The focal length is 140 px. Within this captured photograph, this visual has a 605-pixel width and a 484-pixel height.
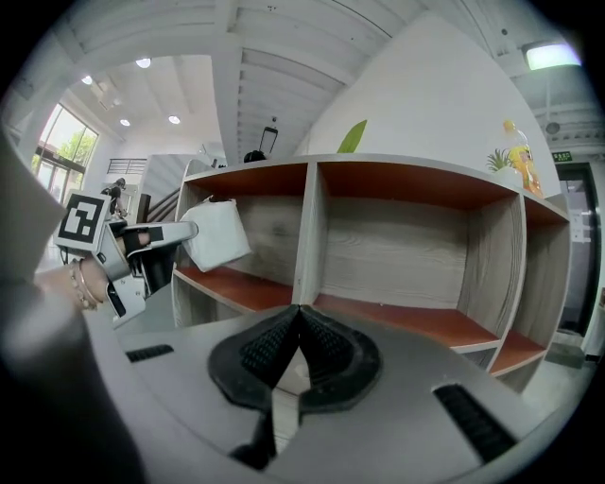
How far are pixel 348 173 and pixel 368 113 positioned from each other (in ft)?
3.497

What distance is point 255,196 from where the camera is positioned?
351 millimetres

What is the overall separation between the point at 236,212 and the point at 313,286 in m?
0.179

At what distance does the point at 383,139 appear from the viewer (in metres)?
0.674

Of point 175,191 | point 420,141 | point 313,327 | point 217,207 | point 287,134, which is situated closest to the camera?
point 313,327

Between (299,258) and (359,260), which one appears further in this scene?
(359,260)

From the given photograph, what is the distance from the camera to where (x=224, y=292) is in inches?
8.46

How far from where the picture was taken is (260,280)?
12.16 inches

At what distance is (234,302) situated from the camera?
0.636ft

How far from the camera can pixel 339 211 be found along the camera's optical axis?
0.287m

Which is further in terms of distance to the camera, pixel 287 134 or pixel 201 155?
pixel 201 155

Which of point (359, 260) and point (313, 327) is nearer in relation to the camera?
point (313, 327)

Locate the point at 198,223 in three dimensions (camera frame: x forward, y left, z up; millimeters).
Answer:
(192, 161, 22)

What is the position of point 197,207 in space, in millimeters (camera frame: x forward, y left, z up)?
(193, 167, 48)

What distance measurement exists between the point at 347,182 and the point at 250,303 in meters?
0.241

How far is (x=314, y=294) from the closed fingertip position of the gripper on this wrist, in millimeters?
135

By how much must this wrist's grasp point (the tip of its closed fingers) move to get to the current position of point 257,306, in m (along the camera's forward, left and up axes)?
(0.086, 0.060, -0.048)

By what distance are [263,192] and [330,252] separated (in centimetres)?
20.5

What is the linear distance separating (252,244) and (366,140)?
38.70 inches

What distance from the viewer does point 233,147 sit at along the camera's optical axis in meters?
2.295

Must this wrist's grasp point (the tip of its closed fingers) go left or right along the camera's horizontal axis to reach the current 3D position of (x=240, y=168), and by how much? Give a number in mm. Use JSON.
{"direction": "left", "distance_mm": 92}

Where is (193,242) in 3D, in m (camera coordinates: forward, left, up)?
(0.187, 0.167, -0.007)

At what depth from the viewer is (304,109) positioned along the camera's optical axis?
4.877 feet

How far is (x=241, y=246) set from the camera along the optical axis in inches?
8.84

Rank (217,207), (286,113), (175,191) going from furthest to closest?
(175,191) → (286,113) → (217,207)

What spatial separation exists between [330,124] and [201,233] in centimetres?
168.2

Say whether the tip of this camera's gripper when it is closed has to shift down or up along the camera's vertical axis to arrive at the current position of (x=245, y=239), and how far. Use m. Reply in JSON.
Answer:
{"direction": "up", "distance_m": 0.050}
